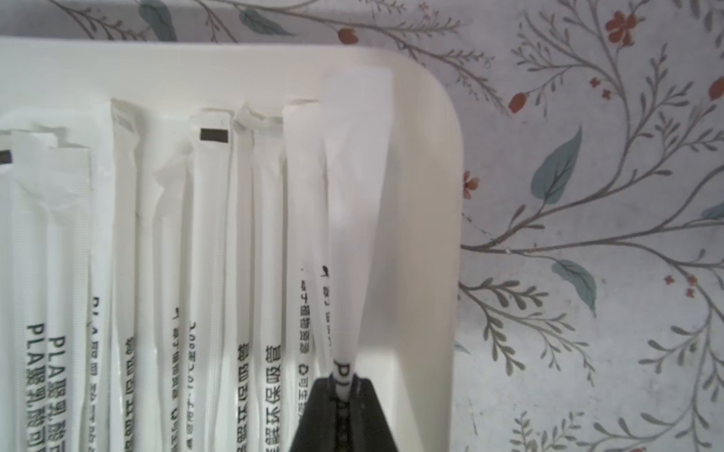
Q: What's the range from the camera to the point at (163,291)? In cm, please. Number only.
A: 11.9
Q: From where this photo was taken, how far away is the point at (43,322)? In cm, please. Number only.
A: 11.1
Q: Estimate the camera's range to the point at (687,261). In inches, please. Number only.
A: 5.7
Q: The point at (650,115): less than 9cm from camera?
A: no
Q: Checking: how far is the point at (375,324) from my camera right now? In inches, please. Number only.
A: 5.2
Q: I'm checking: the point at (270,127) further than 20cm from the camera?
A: no
